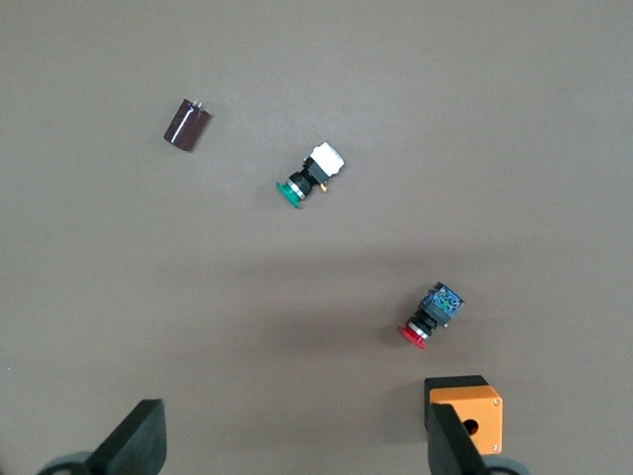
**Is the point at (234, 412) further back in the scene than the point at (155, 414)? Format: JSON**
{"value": true}

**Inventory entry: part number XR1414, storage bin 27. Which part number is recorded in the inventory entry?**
The recorded part number is XR1414.

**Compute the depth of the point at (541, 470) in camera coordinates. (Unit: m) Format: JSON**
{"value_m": 0.580}

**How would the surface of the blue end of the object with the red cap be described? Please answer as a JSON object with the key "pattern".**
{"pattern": "mottled"}

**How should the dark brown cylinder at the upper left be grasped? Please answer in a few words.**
By its sides, avoiding the metal end.

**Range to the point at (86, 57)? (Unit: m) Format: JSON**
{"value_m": 0.523}

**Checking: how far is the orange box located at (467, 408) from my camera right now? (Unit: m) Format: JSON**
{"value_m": 0.507}

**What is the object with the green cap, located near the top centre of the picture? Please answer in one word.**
Button

